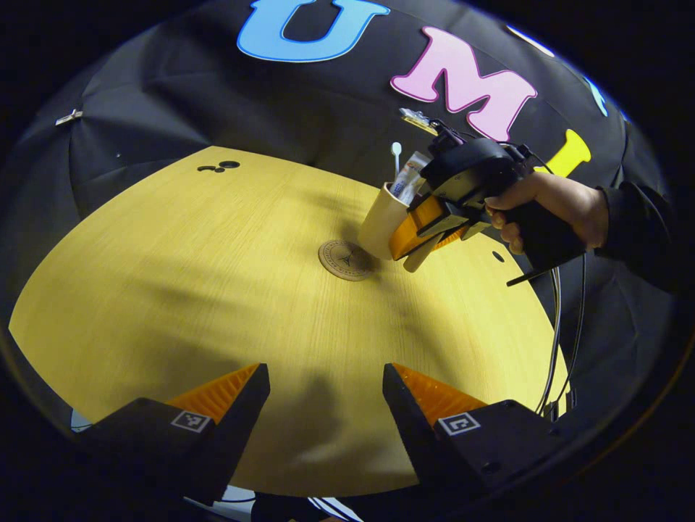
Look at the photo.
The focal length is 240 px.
Input: Okay, how far behind point (192, 415) does the table at (192, 290) sit?
Output: Around 16.6 cm.
Input: depth check: point (331, 205) beyond the small round brown coaster at (343, 259)?
Output: Yes.
Input: What's the distance to point (244, 341) from the camera position?
Output: Around 20.9 cm.
Input: Need depth of point (284, 223) from the camera.
Output: Around 38.3 cm.
Input: checking depth order, point (222, 137) or point (136, 217) nearer the camera?
Output: Point (136, 217).
